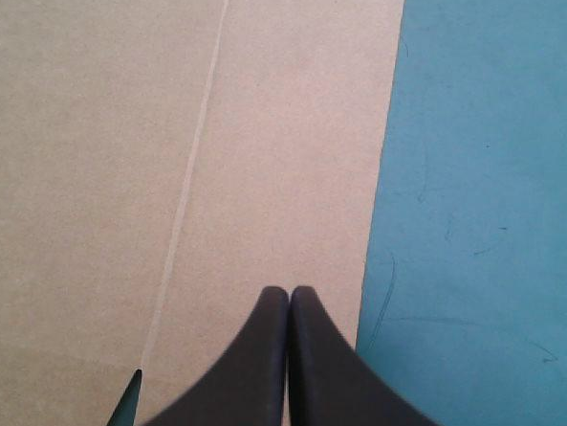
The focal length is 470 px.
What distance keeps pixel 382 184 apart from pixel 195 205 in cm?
10.0

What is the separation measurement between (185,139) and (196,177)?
0.075 feet

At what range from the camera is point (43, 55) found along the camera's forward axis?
27.2 centimetres

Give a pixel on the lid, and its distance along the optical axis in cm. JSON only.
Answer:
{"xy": [122, 162], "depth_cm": 25.8}

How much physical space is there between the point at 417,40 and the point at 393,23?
0.055ft

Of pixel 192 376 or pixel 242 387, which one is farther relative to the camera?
pixel 192 376

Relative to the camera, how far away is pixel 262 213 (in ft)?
0.815

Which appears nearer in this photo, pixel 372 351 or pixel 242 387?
pixel 242 387

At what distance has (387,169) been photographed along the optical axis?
24.9cm

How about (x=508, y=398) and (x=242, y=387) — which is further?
(x=508, y=398)

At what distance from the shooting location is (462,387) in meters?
0.229

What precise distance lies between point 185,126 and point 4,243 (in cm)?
11.3

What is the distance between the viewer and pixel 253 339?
9.2cm

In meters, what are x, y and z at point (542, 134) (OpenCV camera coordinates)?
(0.135, -0.041, 0.247)

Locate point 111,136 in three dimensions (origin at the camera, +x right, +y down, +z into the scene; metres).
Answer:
(-0.095, -0.042, 0.261)

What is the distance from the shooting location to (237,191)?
0.824 ft

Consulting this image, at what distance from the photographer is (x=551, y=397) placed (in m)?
0.225

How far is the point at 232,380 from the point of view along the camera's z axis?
0.078 m
